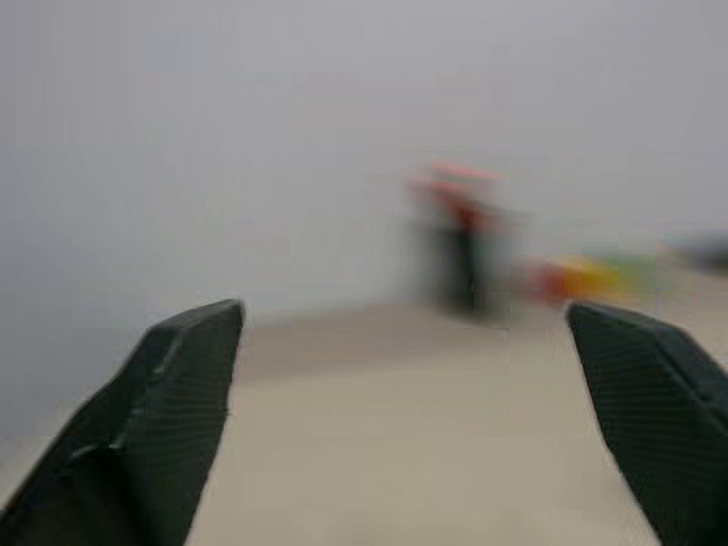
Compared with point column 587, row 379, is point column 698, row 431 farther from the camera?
No
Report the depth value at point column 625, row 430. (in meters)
About 0.081 m
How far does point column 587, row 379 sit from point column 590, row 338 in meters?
About 0.009 m
